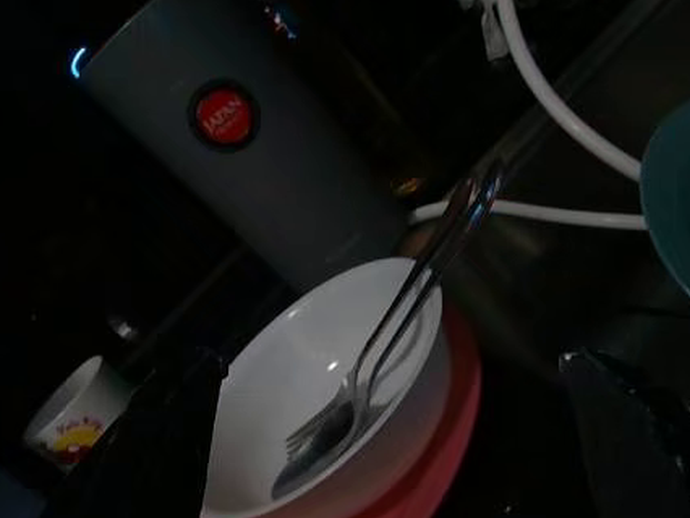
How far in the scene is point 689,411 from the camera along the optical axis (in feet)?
0.271

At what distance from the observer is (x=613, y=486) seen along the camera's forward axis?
90 millimetres

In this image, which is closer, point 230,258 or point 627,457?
point 627,457

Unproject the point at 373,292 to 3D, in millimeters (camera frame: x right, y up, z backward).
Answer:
(17, -20, -392)

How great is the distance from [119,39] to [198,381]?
1.231ft

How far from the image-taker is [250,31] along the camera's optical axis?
1.484 ft

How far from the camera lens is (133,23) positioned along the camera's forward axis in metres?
0.413

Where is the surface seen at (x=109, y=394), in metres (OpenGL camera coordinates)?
(-0.182, -0.104, -0.509)

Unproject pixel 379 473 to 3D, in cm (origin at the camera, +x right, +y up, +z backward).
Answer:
(1.4, -8.4, -26.0)

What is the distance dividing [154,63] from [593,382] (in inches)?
15.39

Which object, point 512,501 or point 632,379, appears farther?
point 512,501

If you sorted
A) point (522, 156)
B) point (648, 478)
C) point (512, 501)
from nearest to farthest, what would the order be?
point (648, 478)
point (512, 501)
point (522, 156)

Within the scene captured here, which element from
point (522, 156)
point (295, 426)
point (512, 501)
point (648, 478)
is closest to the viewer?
point (648, 478)

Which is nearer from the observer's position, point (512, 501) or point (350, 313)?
point (512, 501)

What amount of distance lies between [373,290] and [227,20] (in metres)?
0.209

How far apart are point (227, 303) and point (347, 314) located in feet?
0.816

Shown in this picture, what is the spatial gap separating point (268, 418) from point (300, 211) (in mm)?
164

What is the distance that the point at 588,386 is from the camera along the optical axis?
0.326 ft

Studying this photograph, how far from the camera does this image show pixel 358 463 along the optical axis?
25.5 cm

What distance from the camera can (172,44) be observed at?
16.66 inches

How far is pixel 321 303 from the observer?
1.343 feet

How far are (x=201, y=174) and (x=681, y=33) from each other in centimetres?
43.0

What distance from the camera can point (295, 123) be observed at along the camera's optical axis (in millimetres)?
467
